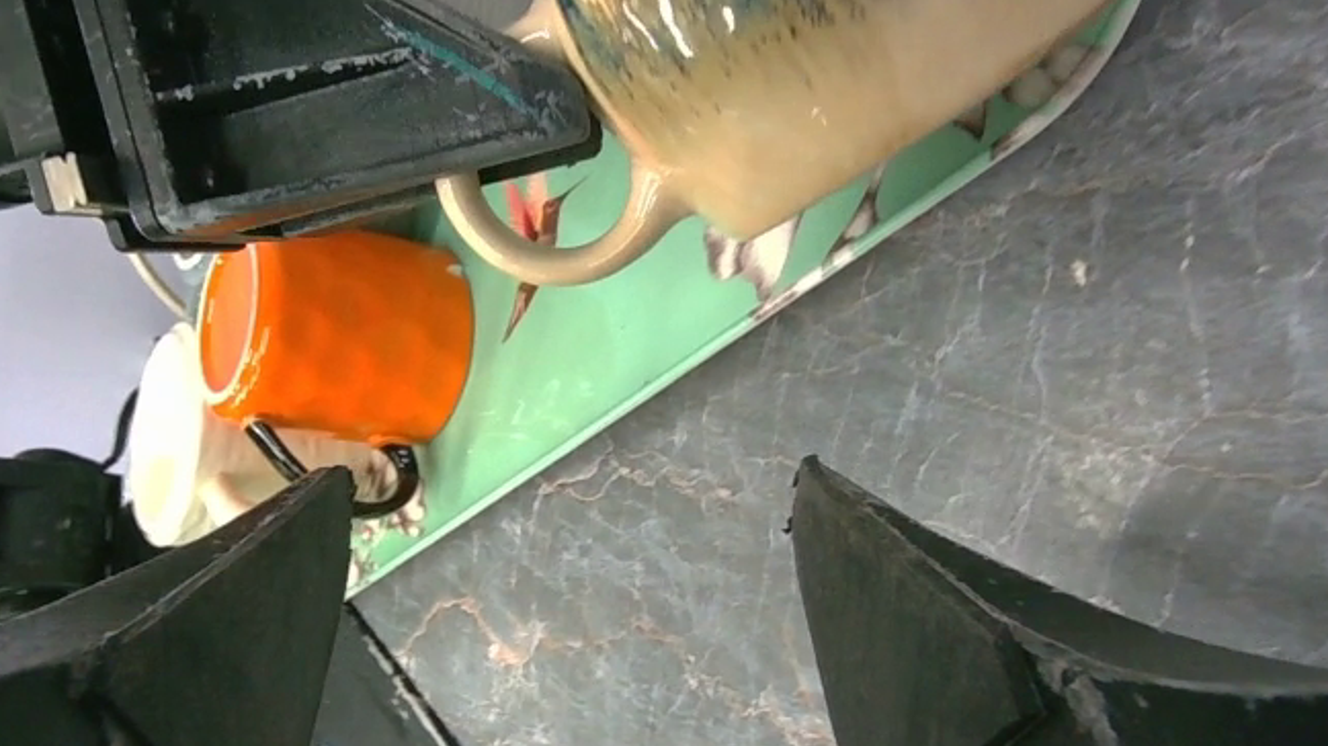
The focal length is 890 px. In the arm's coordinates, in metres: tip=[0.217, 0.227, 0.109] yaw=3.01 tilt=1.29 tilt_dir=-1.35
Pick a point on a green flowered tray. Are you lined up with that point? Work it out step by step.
Green flowered tray: at (581, 355)
Where the gripper would land, going straight down: (893, 517)
Offset right in the image ≈ -0.110 m
Offset up in the image ≈ 0.062 m
Image right, in the arm's axes = (cos(yaw), sin(yaw)) = (cos(3.01), sin(3.01)) = (-0.991, 0.131)
Image up, in the arm's axes = (-sin(yaw), cos(yaw)) = (-0.131, -0.991)
Move = offset right × image right + offset up × image up = -0.110 × (-0.991, 0.131) + 0.062 × (-0.131, -0.991) = (0.101, -0.076) m
New position = tip + move = (0.217, 0.227) + (0.101, -0.076) = (0.318, 0.151) m
Length of the move = √(0.101² + (-0.076)²) = 0.126 m
Lined up (within 0.02 m)? 0.126 ≥ 0.02, so no
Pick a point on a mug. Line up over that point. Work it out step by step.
Mug: at (333, 308)
Where the gripper would land, going straight down: (893, 517)
Offset right in the image ≈ -0.180 m
Offset up in the image ≈ 0.084 m
Image right, in the arm's axes = (cos(yaw), sin(yaw)) = (cos(3.01), sin(3.01)) = (-0.991, 0.131)
Image up, in the arm's axes = (-sin(yaw), cos(yaw)) = (-0.131, -0.991)
Move = offset right × image right + offset up × image up = -0.180 × (-0.991, 0.131) + 0.084 × (-0.131, -0.991) = (0.167, -0.107) m
New position = tip + move = (0.217, 0.227) + (0.167, -0.107) = (0.384, 0.120) m
Length of the move = √(0.167² + (-0.107)²) = 0.198 m
Lined up before moving (within 0.02 m)? 0.198 ≥ 0.02, so no
